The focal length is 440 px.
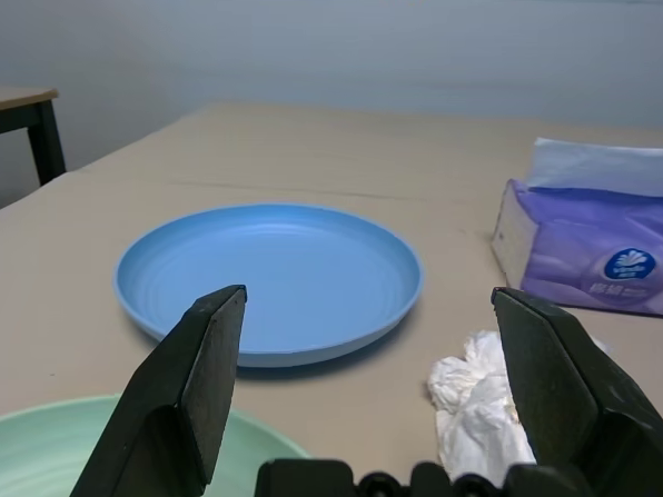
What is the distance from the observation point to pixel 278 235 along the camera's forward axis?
34.5cm

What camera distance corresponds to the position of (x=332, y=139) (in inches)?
28.12

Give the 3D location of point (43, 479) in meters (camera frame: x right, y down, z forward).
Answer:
(-0.107, 0.086, 0.158)

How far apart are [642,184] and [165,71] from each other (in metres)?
1.519

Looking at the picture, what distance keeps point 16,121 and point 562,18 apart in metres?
1.508

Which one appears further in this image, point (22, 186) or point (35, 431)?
point (22, 186)

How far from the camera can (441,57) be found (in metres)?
1.362

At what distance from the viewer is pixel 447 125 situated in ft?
2.943

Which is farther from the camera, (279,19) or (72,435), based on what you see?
(279,19)

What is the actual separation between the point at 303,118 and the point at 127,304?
730 mm

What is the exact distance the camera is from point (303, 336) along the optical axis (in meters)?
0.235

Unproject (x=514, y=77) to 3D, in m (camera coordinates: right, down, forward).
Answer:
(0.569, -0.534, 1.363)

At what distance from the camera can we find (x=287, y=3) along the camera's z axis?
1343 mm

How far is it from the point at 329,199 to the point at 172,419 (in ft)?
1.273

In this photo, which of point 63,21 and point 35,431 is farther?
point 63,21

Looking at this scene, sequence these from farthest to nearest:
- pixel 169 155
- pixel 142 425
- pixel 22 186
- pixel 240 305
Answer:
pixel 22 186, pixel 169 155, pixel 240 305, pixel 142 425

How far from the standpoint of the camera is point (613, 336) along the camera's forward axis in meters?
0.261

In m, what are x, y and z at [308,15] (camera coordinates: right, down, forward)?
(-0.070, -0.722, 1.352)

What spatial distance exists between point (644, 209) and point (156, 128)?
1.574 m

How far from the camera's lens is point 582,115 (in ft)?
4.565

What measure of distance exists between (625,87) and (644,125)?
150mm

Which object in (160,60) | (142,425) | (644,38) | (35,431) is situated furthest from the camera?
(160,60)

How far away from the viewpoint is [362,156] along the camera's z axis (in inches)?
24.55
